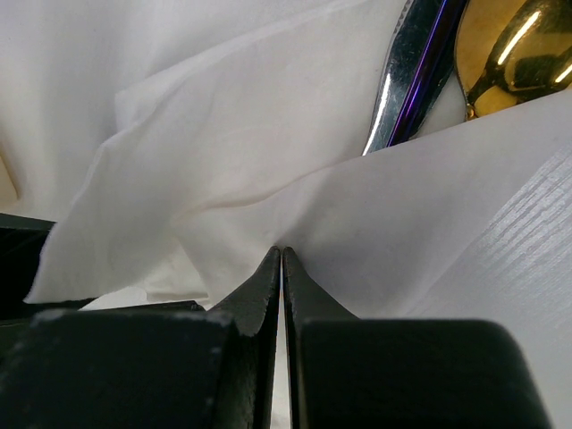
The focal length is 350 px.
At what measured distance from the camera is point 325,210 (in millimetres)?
132

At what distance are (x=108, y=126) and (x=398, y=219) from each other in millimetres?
140

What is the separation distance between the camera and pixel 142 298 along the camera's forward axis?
201 millimetres

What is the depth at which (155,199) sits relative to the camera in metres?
0.163

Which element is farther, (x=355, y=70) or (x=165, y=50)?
(x=165, y=50)

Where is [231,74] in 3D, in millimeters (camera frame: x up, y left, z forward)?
(52, 21, 131)

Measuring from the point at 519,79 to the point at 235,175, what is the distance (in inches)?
3.97

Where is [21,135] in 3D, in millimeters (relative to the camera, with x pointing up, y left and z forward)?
(45, 151, 196)

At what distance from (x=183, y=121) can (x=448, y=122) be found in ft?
0.329

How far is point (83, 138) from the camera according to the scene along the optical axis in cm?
17.7

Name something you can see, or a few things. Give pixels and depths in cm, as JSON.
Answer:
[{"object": "thin dark purple fork", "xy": [429, 63], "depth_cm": 10.2}, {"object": "paper napkin", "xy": [224, 153], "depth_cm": 14.4}]

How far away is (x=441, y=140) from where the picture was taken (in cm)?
10.5

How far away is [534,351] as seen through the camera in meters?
0.123

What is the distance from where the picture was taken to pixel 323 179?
0.424 feet

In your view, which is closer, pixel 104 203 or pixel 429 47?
pixel 429 47

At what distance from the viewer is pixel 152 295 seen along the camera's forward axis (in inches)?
7.54

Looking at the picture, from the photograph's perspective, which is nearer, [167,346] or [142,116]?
[167,346]

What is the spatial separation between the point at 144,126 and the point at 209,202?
4.4 centimetres
